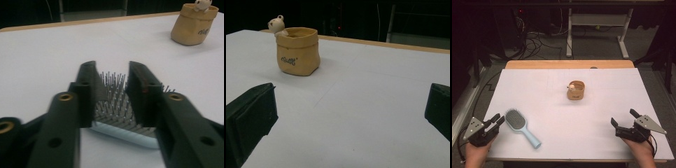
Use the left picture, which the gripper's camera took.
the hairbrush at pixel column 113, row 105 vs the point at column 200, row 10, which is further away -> the point at column 200, row 10
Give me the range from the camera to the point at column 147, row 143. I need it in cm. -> ~15.0 centimeters
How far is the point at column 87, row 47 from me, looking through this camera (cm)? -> ~32.0 centimeters
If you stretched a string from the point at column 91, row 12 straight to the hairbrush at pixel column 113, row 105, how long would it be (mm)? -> ~1830 millimeters
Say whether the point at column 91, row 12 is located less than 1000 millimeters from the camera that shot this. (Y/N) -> N
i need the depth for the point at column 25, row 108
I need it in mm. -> ~180 millimeters
